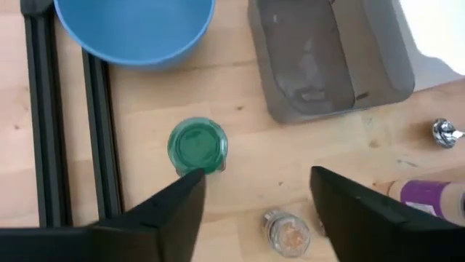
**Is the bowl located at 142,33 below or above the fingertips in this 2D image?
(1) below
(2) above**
2

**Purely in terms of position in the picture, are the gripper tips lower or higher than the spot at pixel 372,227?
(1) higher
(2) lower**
1

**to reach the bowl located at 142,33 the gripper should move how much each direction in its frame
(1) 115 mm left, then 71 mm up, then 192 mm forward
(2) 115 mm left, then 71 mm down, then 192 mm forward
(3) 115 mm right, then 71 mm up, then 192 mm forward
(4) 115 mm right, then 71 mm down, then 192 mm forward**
1

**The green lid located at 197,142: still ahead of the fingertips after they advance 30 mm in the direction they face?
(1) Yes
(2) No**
1

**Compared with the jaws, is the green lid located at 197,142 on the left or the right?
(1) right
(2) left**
2

